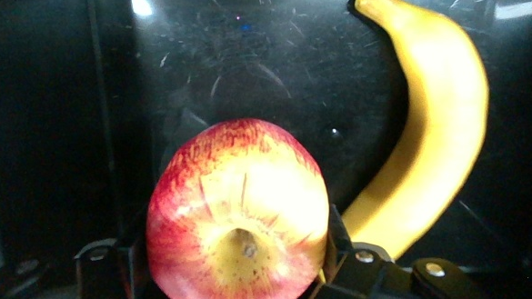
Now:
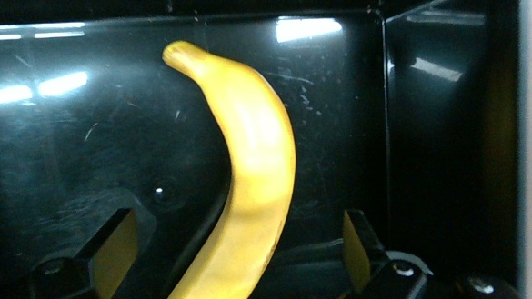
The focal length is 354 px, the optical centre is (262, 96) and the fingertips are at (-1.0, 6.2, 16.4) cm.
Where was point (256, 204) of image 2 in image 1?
[448, 149]
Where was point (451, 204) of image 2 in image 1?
out of view
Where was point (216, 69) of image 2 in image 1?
[416, 18]
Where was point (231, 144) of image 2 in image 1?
[424, 92]
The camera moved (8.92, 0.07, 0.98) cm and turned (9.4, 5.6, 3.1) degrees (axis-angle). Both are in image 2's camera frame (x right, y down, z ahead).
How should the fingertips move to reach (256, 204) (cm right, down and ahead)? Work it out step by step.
Same point in image 1: (448, 149)
Lens distortion: small
With the camera's turn undone = (448, 149) rotated by (-9.4, -5.6, -3.1) degrees = (416, 197)
Parallax in x = 416 - 256 = 160 px
Pixels from centre = 416 - 262 = 154 px
Depth = (focal length * move right - pixels from centre * move ahead) / parallax = (354 * 8.92 - 154 * 0.98) / 160 = (3157.68 - 150.92) / 160 = 3006.76 / 160 = 18.8 cm
Right of the camera = (x - centre x) * depth / focal length = (256 - 262) * 18.8 / 354 = -0.3 cm
Down from the camera = (y - centre y) * depth / focal length = (204 - 96) * 18.8 / 354 = 5.7 cm
Offset = (right, down, depth) - fingertips = (-0.3, 5.7, 18.8) - (-1.0, 6.2, 16.4) = (0.7, -0.5, 2.4) cm
Between the fingers? no
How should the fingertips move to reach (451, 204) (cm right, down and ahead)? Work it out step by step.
Same point in image 1: out of view, so can't triangulate
Depth ≈ 18.1 cm
Right of the camera ≈ 9.8 cm
Down from the camera ≈ 5.6 cm
Offset = (right, down, depth) - fingertips = (9.8, 5.6, 18.1) - (-1.0, 6.2, 16.4) = (10.8, -0.6, 1.7) cm
Between the fingers? no
